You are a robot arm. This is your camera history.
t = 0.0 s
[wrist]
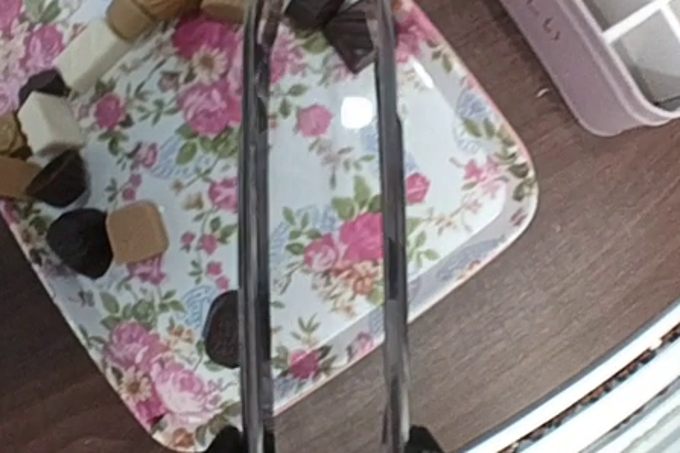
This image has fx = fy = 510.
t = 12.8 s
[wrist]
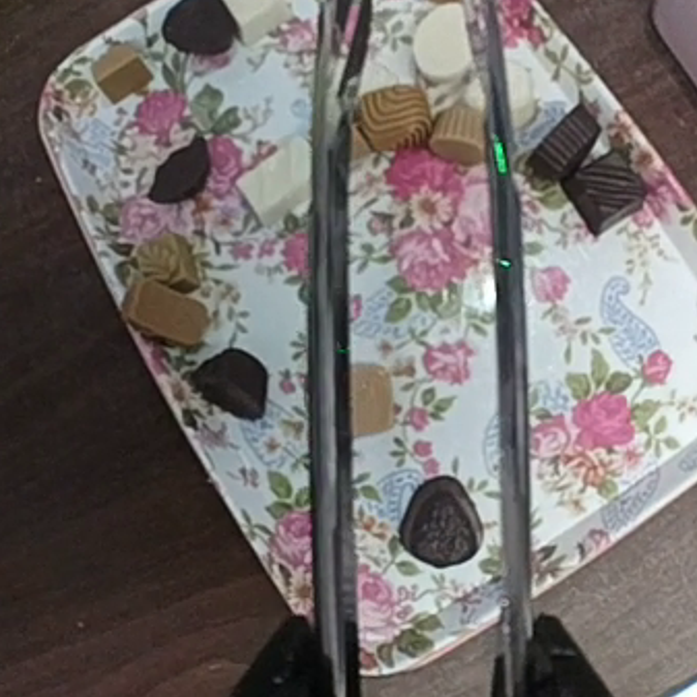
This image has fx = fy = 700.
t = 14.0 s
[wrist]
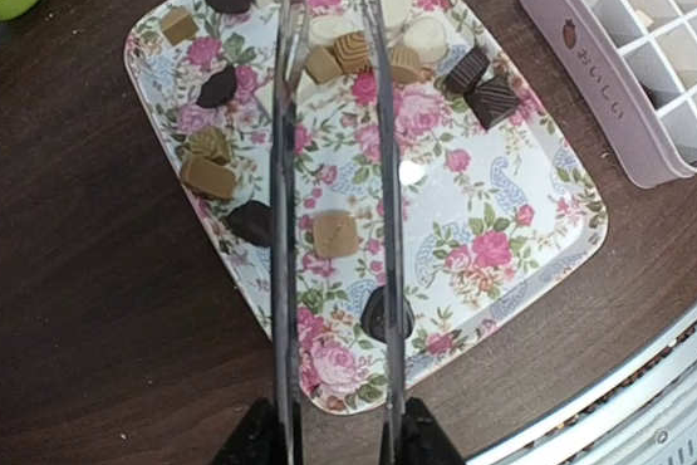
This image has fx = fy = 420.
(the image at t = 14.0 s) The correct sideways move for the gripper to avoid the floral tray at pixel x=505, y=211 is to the left.
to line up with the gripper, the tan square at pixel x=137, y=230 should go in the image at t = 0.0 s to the right.
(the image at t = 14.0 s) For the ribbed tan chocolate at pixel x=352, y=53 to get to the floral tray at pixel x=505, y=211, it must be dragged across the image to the right.
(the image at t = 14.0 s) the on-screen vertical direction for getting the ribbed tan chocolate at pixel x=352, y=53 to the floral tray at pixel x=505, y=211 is down
